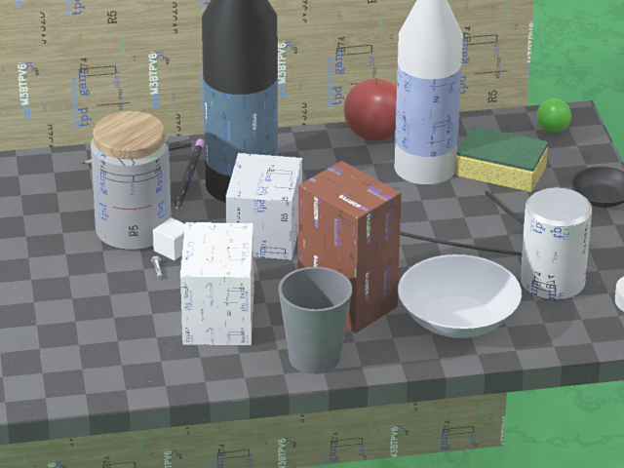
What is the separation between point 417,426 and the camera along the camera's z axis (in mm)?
3765

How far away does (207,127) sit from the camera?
2808 mm

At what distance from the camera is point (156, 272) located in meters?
2.72

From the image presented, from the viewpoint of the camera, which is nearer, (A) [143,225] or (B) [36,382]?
(B) [36,382]

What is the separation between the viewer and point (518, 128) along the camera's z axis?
9.792 feet

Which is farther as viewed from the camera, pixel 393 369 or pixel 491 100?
pixel 491 100

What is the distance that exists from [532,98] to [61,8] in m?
1.65

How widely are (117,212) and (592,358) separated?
1.868ft

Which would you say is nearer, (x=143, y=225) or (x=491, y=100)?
(x=143, y=225)

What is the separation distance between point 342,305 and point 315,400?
112 millimetres

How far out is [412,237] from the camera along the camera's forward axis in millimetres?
2787

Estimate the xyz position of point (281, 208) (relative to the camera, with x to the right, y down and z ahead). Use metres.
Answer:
(-0.035, -0.030, 2.710)

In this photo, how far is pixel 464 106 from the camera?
3.43 meters

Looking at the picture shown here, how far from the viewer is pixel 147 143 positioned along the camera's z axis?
269.0 cm

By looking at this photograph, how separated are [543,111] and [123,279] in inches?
23.34

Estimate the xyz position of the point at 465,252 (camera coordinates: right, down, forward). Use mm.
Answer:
(179, 21, 2767)

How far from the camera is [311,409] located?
8.426ft
